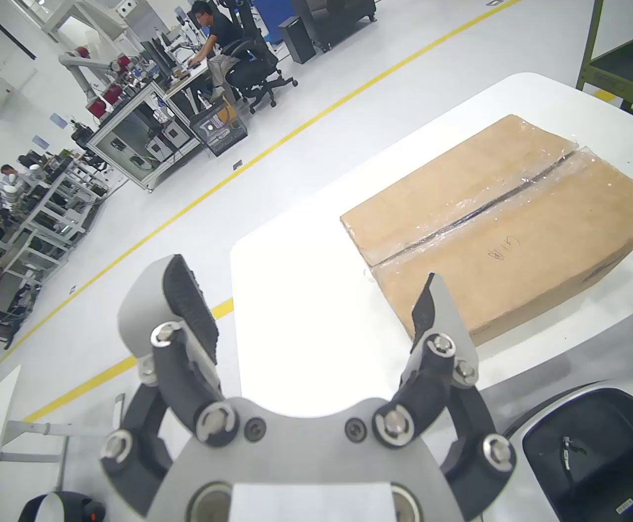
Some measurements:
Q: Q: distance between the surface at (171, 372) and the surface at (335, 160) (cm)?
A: Around 188.4 cm
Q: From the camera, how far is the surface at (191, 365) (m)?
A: Around 0.074 m
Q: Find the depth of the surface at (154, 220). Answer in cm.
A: Around 276.2 cm
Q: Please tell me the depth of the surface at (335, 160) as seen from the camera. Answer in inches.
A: Around 69.1 in
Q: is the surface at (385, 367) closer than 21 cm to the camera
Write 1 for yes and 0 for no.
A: 0
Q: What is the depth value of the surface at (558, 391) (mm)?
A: Around 664 mm
